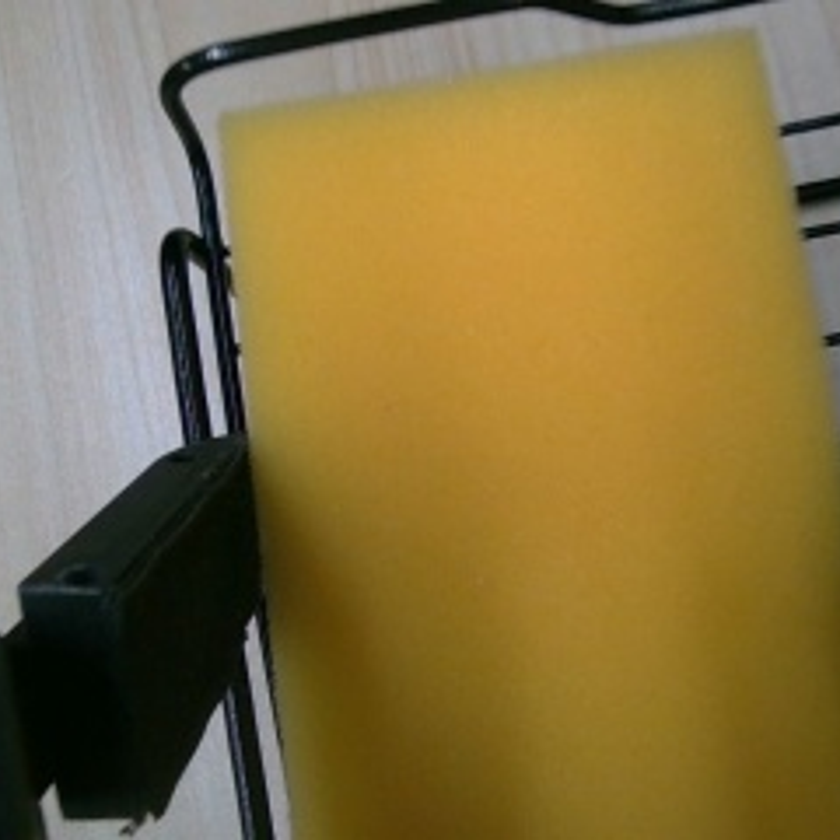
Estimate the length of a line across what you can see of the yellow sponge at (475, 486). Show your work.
Physical size ≈ 6.0 cm
Edges: (262, 519), (833, 433)
Size in pixels = sqrt((833 - 262)^2 + (519 - 433)^2) = 577 px
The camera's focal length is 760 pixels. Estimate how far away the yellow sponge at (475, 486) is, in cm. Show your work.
Depth = focal length * physical size / size in pixels = 760 * 6.0 / 577 = 7.9 cm
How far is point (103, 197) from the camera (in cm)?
16.8
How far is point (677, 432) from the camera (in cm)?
7.5
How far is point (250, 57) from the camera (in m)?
0.121
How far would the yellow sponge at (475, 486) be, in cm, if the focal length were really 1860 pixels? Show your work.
Depth = focal length * physical size / size in pixels = 1860 * 6.0 / 577 = 19.3 cm
